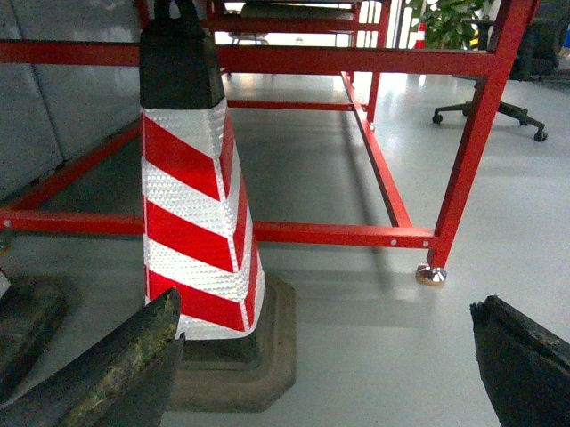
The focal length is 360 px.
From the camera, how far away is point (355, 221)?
1.215 metres

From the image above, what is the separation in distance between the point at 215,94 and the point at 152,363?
48.6 centimetres

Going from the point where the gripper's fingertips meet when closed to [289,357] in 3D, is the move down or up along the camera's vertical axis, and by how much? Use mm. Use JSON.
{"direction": "down", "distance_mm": 257}

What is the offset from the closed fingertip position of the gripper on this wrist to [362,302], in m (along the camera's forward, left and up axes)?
(0.794, -0.170, -0.184)

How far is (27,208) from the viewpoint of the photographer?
102.5 cm

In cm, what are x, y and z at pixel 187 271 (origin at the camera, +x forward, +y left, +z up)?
(60.4, 17.7, -8.8)

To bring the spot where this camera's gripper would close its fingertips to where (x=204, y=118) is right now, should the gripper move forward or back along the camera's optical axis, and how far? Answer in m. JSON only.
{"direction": "forward", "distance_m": 0.401}

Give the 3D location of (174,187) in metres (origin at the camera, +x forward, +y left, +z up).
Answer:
(0.542, 0.179, 0.050)

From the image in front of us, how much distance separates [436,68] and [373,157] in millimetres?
664

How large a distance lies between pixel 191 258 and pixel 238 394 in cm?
27.5

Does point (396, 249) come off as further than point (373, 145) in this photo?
No

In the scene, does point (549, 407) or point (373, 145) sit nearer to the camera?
point (549, 407)

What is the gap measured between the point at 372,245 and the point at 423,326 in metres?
0.226

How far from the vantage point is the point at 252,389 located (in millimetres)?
662

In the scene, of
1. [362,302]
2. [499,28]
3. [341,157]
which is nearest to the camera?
[499,28]

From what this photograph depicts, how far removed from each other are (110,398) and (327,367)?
727 mm

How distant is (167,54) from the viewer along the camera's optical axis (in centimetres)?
46.9

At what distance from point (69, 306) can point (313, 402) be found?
0.630 m

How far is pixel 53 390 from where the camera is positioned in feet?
0.208

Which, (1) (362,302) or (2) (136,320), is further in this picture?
(1) (362,302)

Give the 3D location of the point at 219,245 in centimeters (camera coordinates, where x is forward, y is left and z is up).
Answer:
(58.4, 11.8, -4.1)

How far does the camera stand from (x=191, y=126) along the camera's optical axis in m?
0.505

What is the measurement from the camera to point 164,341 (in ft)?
0.284

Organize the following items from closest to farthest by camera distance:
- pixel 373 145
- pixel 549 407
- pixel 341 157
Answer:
pixel 549 407 → pixel 373 145 → pixel 341 157

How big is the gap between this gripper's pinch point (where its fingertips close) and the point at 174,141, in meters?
0.469

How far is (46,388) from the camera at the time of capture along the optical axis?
0.064 m

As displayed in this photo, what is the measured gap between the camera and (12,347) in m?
0.687
